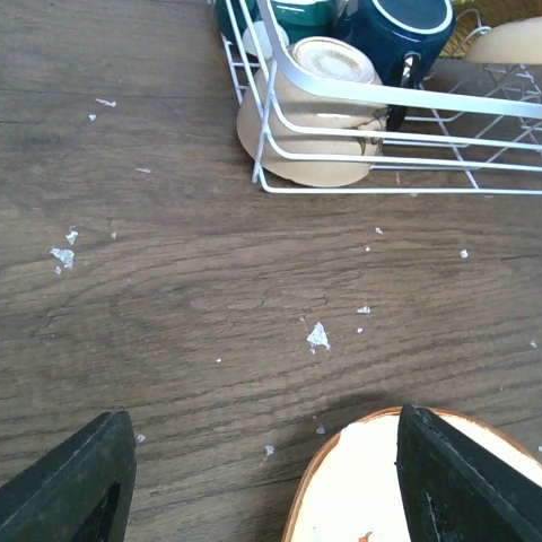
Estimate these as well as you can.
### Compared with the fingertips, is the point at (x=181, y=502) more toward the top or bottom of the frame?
The point at (x=181, y=502) is nearer the bottom of the frame than the fingertips.

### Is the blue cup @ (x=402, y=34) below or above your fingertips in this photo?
In the photo, the blue cup @ (x=402, y=34) is above the fingertips.

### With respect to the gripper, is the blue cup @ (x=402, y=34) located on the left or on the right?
The answer is right.

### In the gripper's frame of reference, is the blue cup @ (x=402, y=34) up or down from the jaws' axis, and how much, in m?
I'd say 0.096 m up.

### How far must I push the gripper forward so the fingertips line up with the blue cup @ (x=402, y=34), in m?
Looks like 0.295 m.

